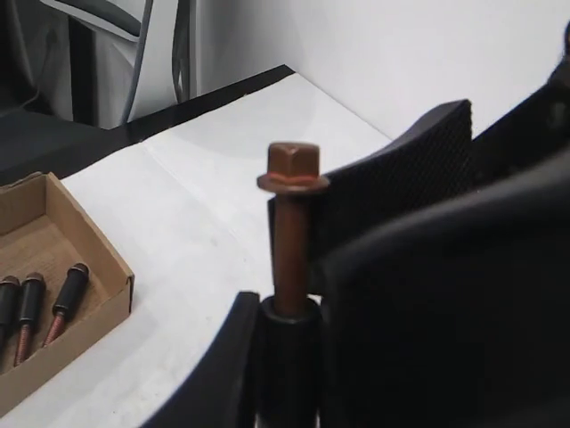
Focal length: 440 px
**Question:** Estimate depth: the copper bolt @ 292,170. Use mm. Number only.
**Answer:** 87

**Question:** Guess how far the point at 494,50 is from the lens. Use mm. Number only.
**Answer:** 514

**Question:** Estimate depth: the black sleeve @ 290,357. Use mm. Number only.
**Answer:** 96

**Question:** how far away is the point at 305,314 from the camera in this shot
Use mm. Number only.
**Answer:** 97

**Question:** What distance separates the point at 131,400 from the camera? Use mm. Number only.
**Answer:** 305

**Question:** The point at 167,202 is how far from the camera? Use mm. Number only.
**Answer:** 462

